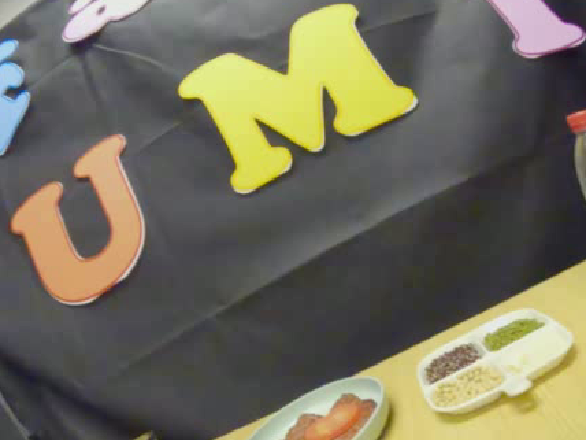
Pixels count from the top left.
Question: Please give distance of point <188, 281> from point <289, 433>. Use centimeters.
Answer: It comes to 40.1 cm.

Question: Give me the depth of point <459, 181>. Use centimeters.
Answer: Depth: 70.7 cm.

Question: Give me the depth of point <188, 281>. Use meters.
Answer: Looks like 0.782 m.

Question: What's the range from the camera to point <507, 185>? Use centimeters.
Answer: I'd estimate 69.2 cm.

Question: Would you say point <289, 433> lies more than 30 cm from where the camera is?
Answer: Yep.

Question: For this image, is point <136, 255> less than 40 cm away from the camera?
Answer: Nope.

